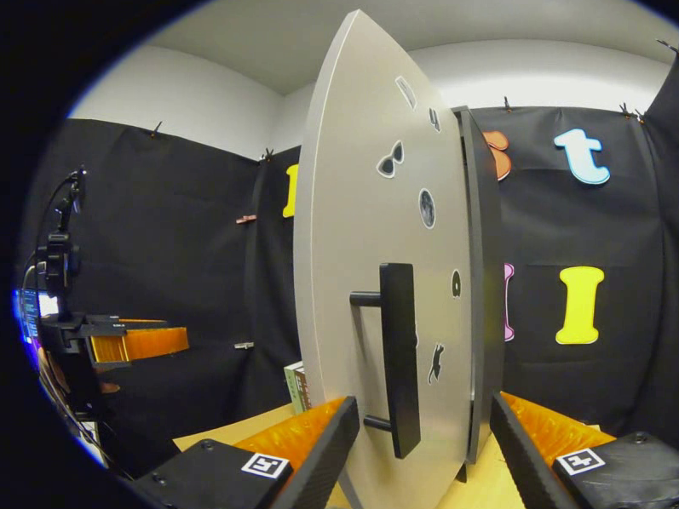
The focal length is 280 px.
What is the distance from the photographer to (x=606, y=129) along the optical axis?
55.4cm

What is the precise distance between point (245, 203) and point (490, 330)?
1.41 m

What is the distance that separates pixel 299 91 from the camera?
68.09 inches

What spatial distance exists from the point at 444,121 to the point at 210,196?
1.26 meters

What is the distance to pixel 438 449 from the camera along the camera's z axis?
0.25 metres

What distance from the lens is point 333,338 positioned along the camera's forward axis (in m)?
0.15

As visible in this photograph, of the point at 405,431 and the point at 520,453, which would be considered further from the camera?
the point at 405,431

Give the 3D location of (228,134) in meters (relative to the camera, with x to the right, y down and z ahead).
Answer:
(-0.774, -0.861, 1.520)

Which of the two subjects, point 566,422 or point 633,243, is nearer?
point 566,422

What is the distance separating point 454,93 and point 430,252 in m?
1.20

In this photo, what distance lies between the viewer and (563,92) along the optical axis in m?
0.68

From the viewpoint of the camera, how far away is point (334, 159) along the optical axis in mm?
169

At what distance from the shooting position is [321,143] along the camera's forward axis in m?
0.16

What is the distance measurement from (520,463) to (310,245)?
157 millimetres

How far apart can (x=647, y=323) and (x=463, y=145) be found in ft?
3.01

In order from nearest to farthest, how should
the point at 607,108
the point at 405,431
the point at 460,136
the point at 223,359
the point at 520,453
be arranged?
the point at 520,453 → the point at 405,431 → the point at 460,136 → the point at 607,108 → the point at 223,359

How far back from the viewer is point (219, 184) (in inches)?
52.73

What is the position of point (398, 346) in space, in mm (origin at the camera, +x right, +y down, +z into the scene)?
(34, 64, 155)

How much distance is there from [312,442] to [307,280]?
3.71 inches

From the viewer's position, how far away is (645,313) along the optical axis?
17.43 inches

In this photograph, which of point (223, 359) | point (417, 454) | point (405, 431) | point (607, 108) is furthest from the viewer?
point (223, 359)

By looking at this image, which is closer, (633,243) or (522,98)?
(633,243)

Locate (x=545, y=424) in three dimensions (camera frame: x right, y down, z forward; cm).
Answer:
(8.3, 8.5, 7.1)
